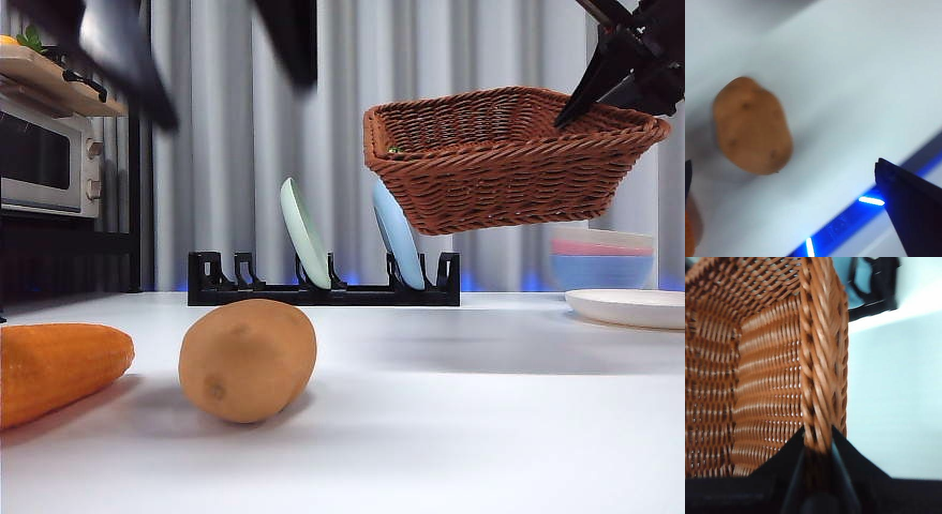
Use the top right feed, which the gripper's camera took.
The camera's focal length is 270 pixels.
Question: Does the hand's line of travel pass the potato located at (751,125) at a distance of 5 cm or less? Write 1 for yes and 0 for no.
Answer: 1

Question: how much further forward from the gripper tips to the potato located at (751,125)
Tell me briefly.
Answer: That'd be 8.8 cm.

